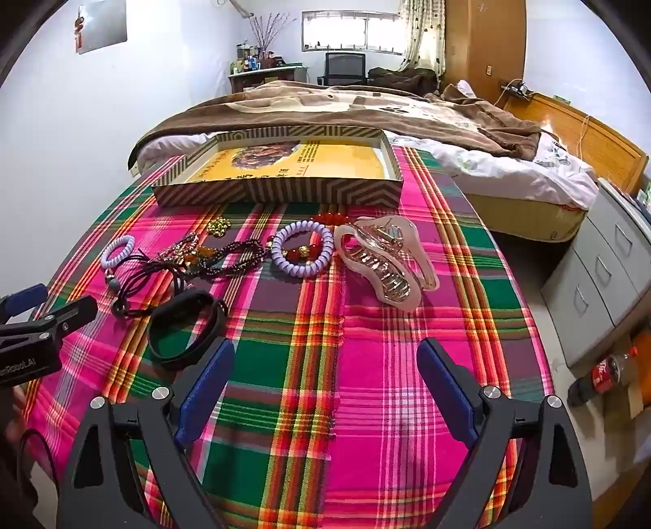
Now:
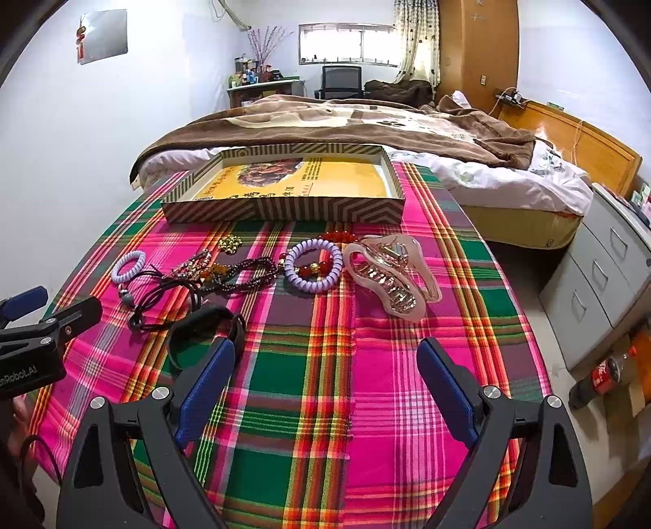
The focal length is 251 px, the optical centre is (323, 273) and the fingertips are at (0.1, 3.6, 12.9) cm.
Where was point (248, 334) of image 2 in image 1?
[230, 320]
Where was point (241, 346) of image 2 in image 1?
[222, 333]
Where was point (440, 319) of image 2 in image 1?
[437, 309]
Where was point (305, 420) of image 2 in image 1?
[285, 416]
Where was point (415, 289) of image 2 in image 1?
[410, 276]
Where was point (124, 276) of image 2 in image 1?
[112, 261]
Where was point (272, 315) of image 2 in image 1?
[256, 301]
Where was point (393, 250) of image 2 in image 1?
[387, 233]
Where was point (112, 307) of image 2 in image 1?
[99, 293]
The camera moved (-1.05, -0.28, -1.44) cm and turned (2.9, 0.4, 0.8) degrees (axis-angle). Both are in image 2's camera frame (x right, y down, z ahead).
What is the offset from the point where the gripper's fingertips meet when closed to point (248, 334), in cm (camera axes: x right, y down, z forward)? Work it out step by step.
Match in image 1: (230, 320)
Lens distortion: too large to triangulate
Depth by eye: about 18.5 cm
Right of the camera: about -5.8 cm
Down from the camera: about 4.8 cm
Offset = (right, down, depth) - fingertips = (-5.8, 4.8, 18.5) - (0.1, 3.6, 12.9) = (-5.9, 1.2, 5.6) cm
Would closing now pinch that exact spot? no
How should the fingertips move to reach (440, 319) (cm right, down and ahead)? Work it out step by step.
Match in image 1: (437, 309)
Lens distortion: small
Without the rotation = (437, 309) rotated by (-2.9, -0.4, -0.8) degrees = (436, 320)
Parallax in x = 436 - 440 = -4 px, too small to triangulate
Depth by eye: about 19.1 cm
Right of the camera: about 9.8 cm
Down from the camera: about 3.9 cm
Offset = (right, down, depth) - fingertips = (9.8, 3.9, 19.1) - (0.1, 3.6, 12.9) = (9.7, 0.3, 6.2) cm
Would closing now pinch that exact spot? no
